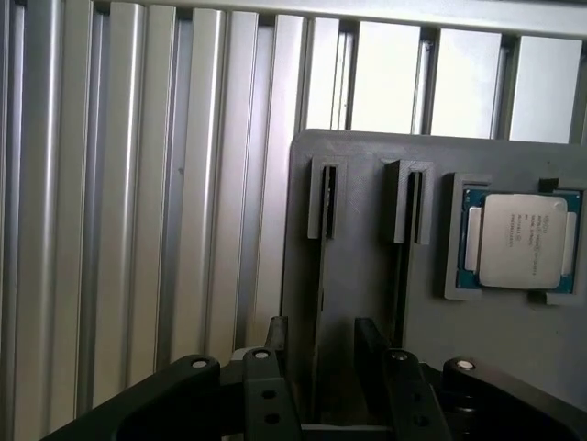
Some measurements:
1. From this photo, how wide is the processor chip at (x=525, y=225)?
37 millimetres.
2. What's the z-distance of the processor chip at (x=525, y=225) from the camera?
159 millimetres.
